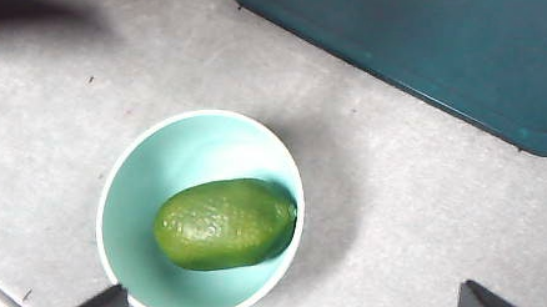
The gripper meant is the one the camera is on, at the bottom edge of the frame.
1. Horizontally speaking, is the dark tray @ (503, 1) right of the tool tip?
Yes
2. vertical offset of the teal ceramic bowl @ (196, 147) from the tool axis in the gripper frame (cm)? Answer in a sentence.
The up/down move of the end effector in its own frame that lines it up with the teal ceramic bowl @ (196, 147) is 4.5 centimeters down.
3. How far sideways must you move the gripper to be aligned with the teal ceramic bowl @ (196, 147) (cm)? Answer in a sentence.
Laterally, the teal ceramic bowl @ (196, 147) lies away from the gripper tips by 6.1 centimeters to the left.
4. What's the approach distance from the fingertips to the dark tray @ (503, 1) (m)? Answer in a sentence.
Along the tool axis, the dark tray @ (503, 1) sits beyond the tool tip by 0.273 meters.
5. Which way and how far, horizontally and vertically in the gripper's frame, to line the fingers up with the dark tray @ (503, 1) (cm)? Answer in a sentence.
To center the dark tray @ (503, 1) on the tool axis, the gripper moves 13.5 centimeters to the right and 3.9 centimeters up.
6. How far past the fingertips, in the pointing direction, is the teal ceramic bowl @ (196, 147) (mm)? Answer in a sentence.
The approach-axis offset between the TCP and the teal ceramic bowl @ (196, 147) is 229 millimeters.
